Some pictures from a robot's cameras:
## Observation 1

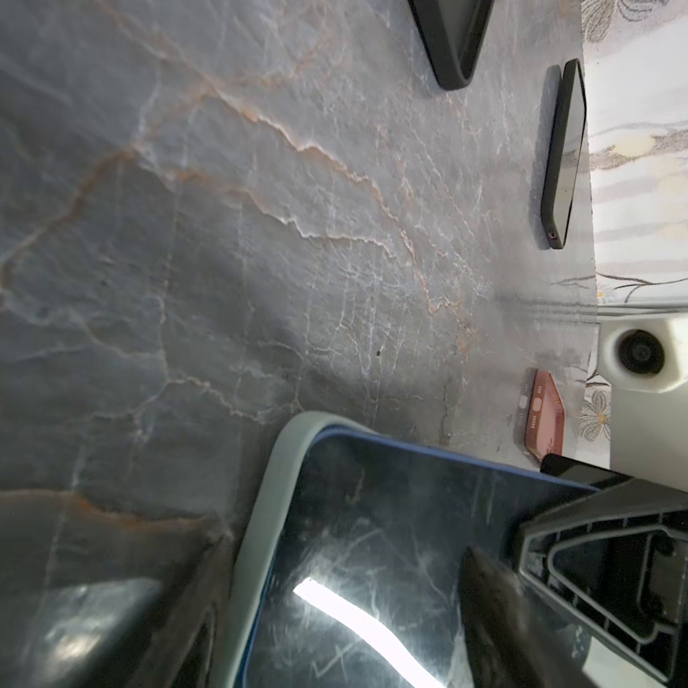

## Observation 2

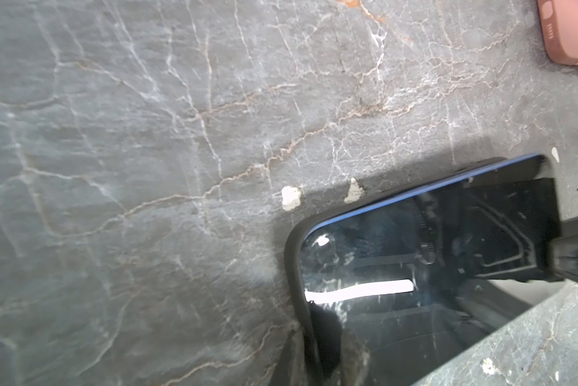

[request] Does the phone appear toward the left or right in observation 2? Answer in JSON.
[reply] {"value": "right"}
